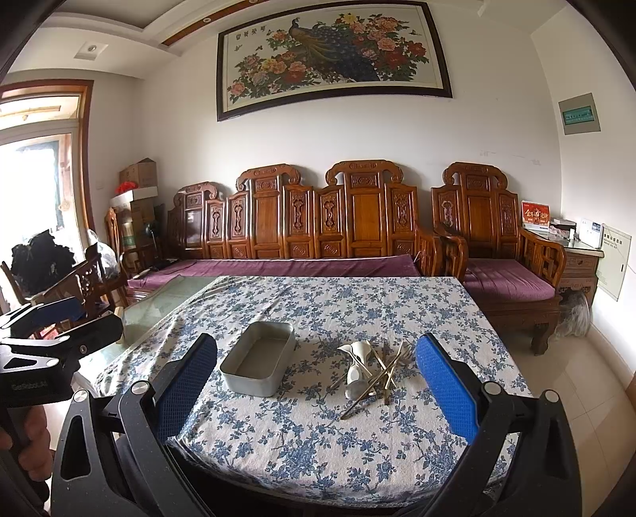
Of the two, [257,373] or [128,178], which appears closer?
[257,373]

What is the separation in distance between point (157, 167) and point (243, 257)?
1.379 metres

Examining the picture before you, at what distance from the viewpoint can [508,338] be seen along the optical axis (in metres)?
0.972

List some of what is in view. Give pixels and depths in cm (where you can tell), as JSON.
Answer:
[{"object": "empty grey metal tin", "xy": [258, 364], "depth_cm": 53.8}, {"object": "side cabinet", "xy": [578, 263]}]

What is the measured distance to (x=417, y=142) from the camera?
4.619ft

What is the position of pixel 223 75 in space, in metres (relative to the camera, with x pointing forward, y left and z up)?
(1.476, 0.781, 1.622)

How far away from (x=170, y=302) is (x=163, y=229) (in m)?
1.510

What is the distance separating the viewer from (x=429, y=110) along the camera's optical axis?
4.278ft

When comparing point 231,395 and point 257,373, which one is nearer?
point 231,395

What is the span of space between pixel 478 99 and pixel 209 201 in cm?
227.5

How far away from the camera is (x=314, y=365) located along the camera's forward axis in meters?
0.532

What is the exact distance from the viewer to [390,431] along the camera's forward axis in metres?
0.339

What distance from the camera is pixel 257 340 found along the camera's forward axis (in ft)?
2.063

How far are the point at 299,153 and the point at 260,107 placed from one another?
504mm

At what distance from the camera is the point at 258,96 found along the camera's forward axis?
1.503 metres

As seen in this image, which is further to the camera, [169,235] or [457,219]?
[169,235]

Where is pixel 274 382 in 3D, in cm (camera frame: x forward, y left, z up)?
(44.3, 8.4, -22.6)

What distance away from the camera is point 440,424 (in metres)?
0.327
